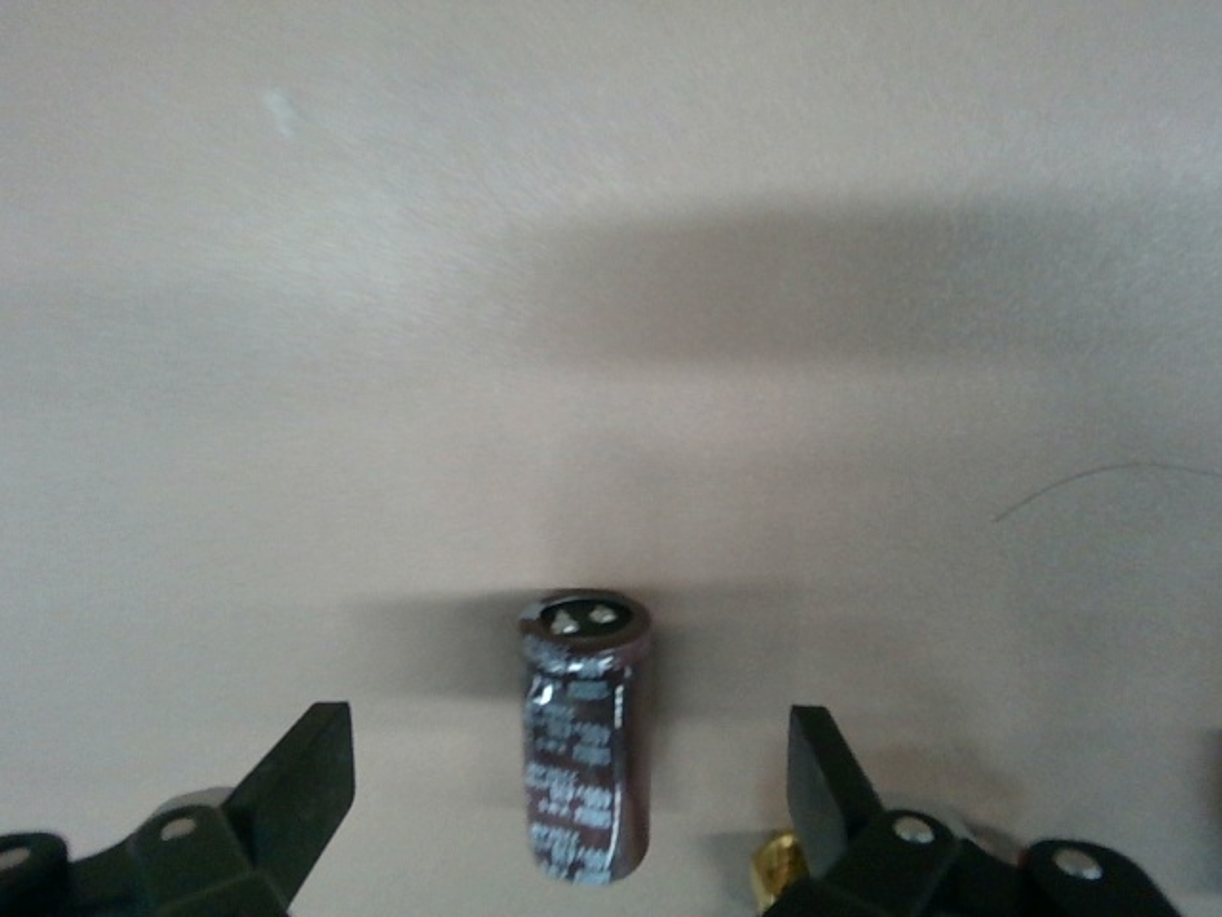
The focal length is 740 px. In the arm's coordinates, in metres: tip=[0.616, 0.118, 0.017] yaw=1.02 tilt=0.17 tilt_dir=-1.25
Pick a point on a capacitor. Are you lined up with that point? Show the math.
Capacitor: pixel (581, 732)
Spot straight below the gripper: (570, 746)
Gap right in the picture: about 0.003 m
Gap up in the picture: about 0.007 m
Picture right, in the arm's axes = (cos(yaw), sin(yaw)) = (cos(1.02), sin(1.02)) = (0.523, 0.852)
Picture up, in the arm's axes = (-sin(yaw), cos(yaw)) = (-0.852, 0.523)
Move = gap right * picture right + gap up * picture up = 0.003 * (0.523, 0.852) + 0.007 * (-0.852, 0.523) = (-0.004, 0.006) m
Target = tip + move = (0.616, 0.118) + (-0.004, 0.006) = (0.612, 0.124) m
Distance to move = sqrt((-0.004)^2 + 0.006^2) = 0.007 m
Lined up (within 0.02 m)? 0.007 < 0.02, so yes
